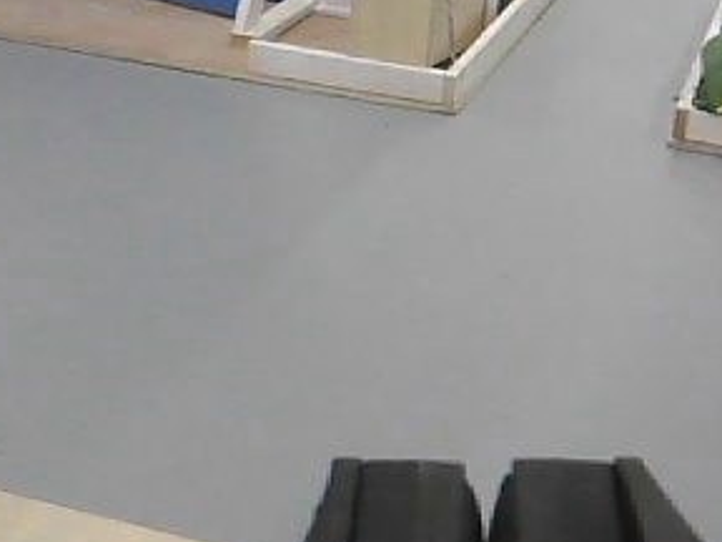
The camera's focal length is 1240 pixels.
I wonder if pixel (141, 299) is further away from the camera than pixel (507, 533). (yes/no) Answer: yes
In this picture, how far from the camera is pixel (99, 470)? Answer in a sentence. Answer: It's roughly 173 centimeters from the lens.
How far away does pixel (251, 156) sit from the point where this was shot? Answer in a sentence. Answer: It's roughly 265 centimeters from the lens.
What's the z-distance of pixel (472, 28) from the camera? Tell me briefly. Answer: Somewhere near 320 centimeters.
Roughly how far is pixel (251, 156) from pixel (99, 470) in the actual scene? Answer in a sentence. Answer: I'd say 106 centimeters.
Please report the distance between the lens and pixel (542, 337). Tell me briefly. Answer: Roughly 204 centimeters from the viewpoint.
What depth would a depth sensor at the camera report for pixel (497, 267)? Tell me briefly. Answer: Roughly 225 centimeters.
